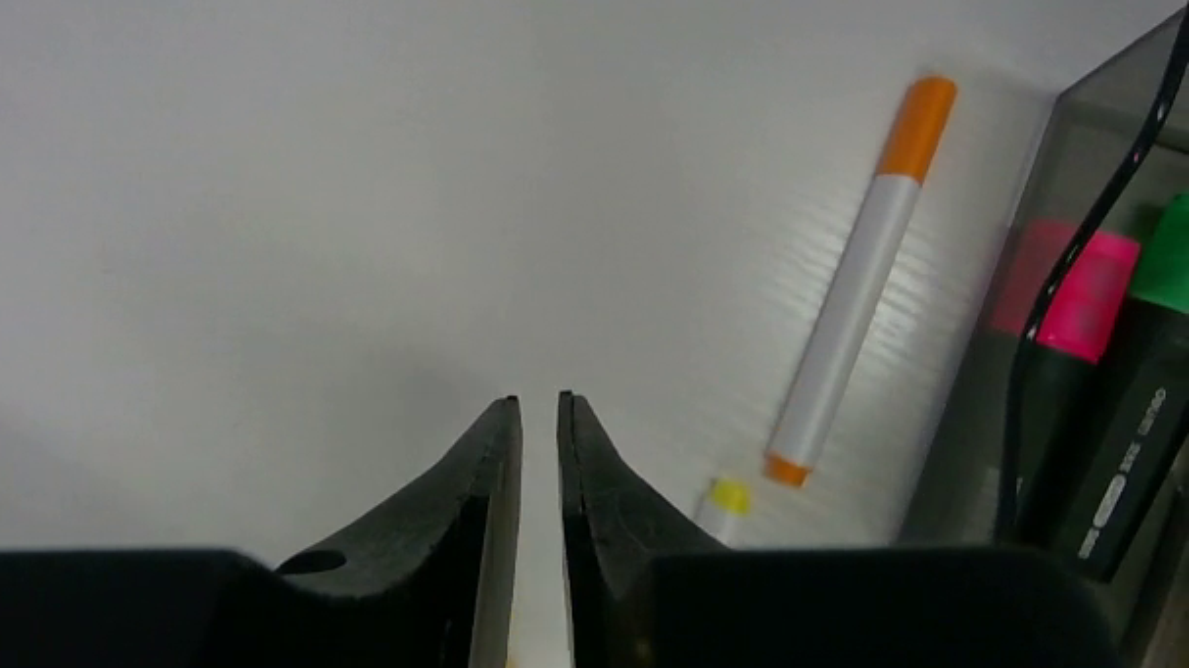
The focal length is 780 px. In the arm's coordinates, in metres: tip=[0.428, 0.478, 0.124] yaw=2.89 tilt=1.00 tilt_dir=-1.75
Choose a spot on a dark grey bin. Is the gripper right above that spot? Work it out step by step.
Dark grey bin: pixel (1109, 110)
Spot straight below the gripper: (584, 410)
Error right in the image ~ 0.138 m
Error up in the image ~ 0.074 m
Image right, in the arm's axes = (cos(yaw), sin(yaw)) = (cos(2.89), sin(2.89)) = (-0.969, 0.249)
Image up, in the arm's axes = (-sin(yaw), cos(yaw)) = (-0.249, -0.969)
Move = error right * image right + error up * image up = 0.138 * (-0.969, 0.249) + 0.074 * (-0.249, -0.969) = (-0.152, -0.037) m
Target = tip + move = (0.428, 0.478) + (-0.152, -0.037) = (0.276, 0.441) m
Length of the move = sqrt((-0.152)**2 + (-0.037)**2) = 0.156 m
Lined up (within 0.02 m)? 0.156 >= 0.02, so no
